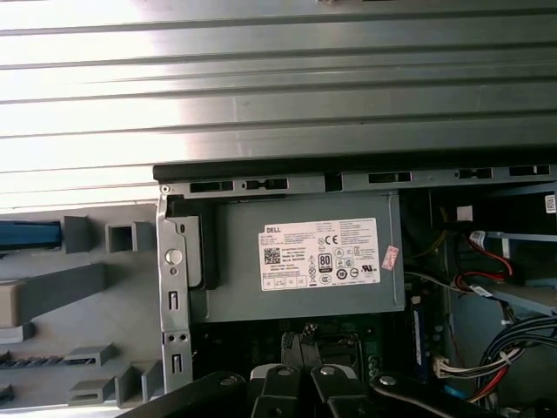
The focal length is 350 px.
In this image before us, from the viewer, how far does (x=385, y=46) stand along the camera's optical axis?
0.39m

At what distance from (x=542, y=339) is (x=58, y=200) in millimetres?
495

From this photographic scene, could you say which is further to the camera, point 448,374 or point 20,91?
point 20,91

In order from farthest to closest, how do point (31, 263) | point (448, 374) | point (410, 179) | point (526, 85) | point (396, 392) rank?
point (526, 85), point (31, 263), point (448, 374), point (410, 179), point (396, 392)

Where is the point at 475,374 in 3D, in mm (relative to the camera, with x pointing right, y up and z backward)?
(185, -151, -320)

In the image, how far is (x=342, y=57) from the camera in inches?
15.30

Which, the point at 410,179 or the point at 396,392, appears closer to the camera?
the point at 396,392

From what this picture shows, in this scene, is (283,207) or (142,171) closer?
(283,207)

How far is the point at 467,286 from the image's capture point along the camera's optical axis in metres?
0.34

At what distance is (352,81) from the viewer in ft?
1.27

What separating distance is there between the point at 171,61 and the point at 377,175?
28.8 centimetres

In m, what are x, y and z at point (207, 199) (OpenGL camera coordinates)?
(-0.044, 0.008, -0.216)

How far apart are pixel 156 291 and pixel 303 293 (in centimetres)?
21.3

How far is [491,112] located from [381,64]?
13.7cm

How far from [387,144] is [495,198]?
12.9cm

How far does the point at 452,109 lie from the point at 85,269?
42.9 cm

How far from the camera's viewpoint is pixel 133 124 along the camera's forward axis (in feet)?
1.25

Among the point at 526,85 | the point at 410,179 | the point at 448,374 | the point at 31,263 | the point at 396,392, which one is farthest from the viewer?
the point at 526,85

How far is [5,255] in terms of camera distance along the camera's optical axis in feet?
1.19

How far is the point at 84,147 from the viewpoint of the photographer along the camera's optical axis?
0.38 metres

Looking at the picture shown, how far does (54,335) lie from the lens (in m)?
0.37

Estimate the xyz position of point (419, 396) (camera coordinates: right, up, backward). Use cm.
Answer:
(3.7, -4.9, -9.1)

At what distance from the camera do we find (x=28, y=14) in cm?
38.2
